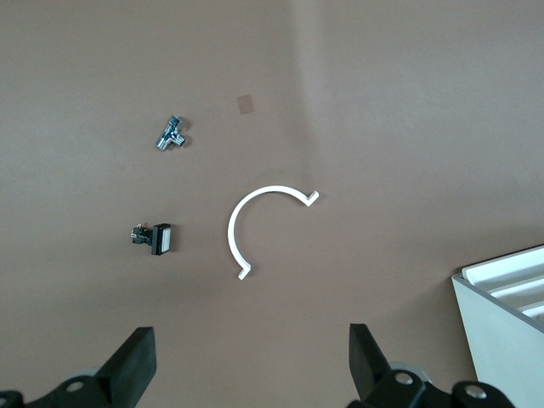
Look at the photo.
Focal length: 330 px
Operator: Along the viewing direction, how far away is the spot at pixel x=405, y=309?
Robot: approx. 60.0 cm
Operator: Give me the depth of the spot at pixel x=338, y=31.
Robot: approx. 53.5 cm
Operator: From the camera, how far is the spot at pixel x=191, y=87?
Robot: approx. 54.6 cm
Operator: What's the depth of the spot at pixel x=101, y=286 in this frame?
Robot: approx. 59.2 cm
